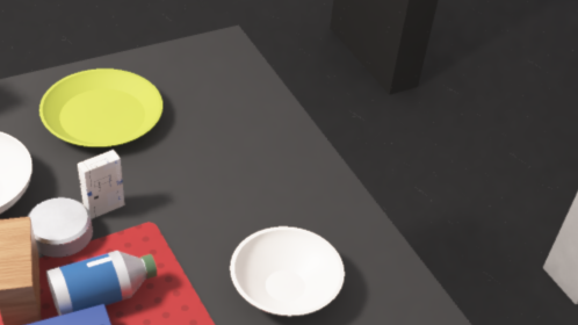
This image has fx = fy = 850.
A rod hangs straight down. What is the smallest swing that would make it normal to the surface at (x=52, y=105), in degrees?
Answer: roughly 38 deg
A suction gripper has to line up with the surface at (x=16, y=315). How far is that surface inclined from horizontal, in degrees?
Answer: roughly 90 deg
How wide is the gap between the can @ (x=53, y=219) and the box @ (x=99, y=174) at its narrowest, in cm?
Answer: roughly 0.6 centimetres
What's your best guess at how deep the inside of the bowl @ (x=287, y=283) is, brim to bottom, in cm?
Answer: roughly 3.5 centimetres
